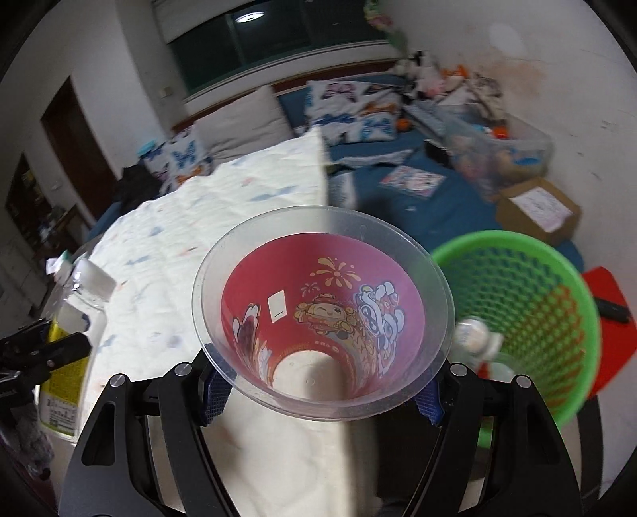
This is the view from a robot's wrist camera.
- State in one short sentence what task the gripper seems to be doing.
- The gripper seems to be picking up or moving a plastic cup.
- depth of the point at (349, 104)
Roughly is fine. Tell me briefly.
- About 125 cm from the camera.
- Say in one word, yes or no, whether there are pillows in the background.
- Yes
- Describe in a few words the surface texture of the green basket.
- perforated with many small holes
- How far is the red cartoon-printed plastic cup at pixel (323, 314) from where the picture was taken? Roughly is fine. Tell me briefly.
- Maybe 13 cm.
